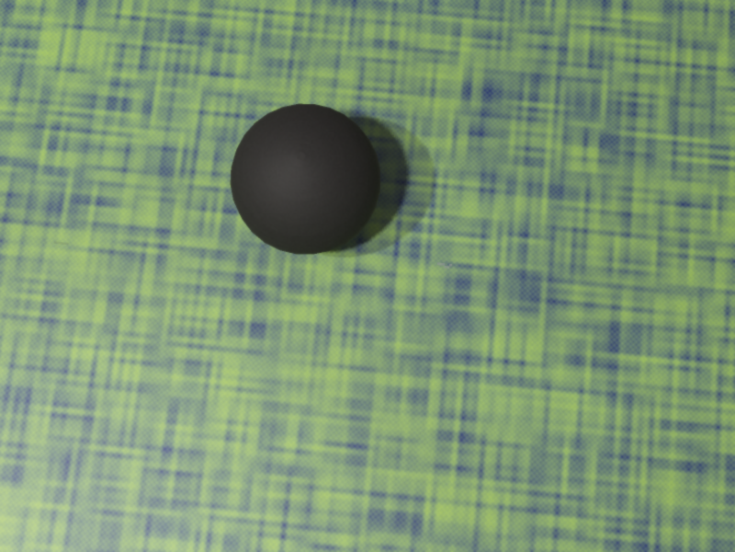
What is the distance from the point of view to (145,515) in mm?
252

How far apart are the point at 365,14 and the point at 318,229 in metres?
0.08

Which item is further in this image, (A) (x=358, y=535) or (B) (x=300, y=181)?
(A) (x=358, y=535)

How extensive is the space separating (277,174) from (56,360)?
0.08 m

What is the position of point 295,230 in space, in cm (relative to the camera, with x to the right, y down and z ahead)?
(-1.7, -1.1, 23.6)

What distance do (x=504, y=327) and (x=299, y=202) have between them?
0.07 meters

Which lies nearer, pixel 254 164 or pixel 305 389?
pixel 254 164

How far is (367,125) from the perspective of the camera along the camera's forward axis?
0.27 metres

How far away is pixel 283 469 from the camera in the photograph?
0.25 meters

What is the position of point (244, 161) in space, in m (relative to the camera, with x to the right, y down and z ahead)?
(-0.029, -0.027, 0.237)

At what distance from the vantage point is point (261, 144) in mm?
234

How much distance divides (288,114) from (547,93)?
3.10 inches

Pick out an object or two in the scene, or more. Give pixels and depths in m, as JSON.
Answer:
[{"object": "ball", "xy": [305, 178], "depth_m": 0.230}]

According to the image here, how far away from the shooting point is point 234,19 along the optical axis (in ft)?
0.91

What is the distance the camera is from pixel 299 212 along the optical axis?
0.23 meters

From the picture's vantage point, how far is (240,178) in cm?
23.8

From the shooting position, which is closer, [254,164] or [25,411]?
[254,164]

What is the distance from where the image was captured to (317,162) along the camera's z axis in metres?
0.23
